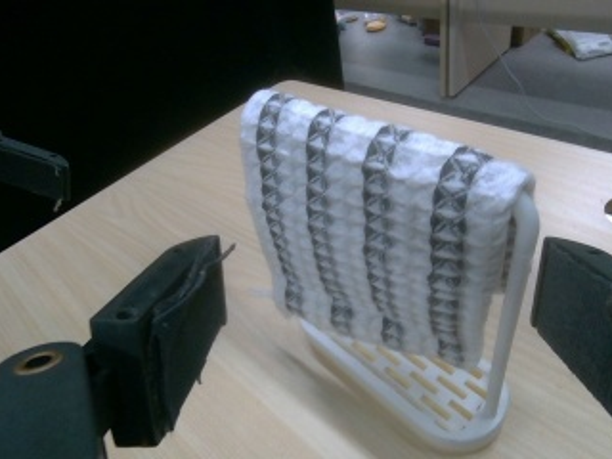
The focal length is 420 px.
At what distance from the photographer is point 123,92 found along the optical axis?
3.837ft

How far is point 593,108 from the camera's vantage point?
148.9cm

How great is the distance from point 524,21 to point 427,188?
160.2cm

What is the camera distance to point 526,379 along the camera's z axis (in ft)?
0.886

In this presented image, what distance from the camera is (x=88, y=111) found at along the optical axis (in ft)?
3.667

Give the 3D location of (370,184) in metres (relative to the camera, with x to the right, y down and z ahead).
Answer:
(0.026, -0.018, 0.168)

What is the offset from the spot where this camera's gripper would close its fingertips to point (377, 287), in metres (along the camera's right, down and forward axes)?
(0.019, 0.024, 0.102)

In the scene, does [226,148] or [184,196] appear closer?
[184,196]

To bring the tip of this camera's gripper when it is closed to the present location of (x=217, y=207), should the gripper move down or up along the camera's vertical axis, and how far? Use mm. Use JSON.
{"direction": "up", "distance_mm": 32}

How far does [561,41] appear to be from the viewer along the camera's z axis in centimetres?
186.3

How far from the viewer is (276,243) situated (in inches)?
9.87

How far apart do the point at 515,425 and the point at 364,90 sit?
185.3cm

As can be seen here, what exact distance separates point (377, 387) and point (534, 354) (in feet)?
0.384

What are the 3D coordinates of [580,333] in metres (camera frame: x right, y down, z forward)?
(0.056, 0.021, 0.080)

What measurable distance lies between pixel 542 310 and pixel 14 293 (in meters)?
0.510

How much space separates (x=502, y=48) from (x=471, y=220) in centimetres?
211.8

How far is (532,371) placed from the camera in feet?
0.894

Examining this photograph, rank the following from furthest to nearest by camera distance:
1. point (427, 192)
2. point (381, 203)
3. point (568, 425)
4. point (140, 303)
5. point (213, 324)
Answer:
point (568, 425) → point (381, 203) → point (427, 192) → point (213, 324) → point (140, 303)

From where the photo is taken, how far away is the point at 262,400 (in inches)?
11.99

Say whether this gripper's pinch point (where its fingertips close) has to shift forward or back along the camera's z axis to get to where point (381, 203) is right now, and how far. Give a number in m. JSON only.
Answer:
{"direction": "forward", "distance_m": 0.057}

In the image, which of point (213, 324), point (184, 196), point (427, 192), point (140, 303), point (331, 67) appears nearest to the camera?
point (140, 303)

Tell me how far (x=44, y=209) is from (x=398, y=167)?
1.186 meters

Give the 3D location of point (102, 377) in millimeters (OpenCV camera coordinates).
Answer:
(-30, 22, 65)

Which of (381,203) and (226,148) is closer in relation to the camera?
(381,203)

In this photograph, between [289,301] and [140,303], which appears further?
[289,301]

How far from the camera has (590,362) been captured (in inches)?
3.03

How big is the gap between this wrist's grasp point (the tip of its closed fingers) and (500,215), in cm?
5.2
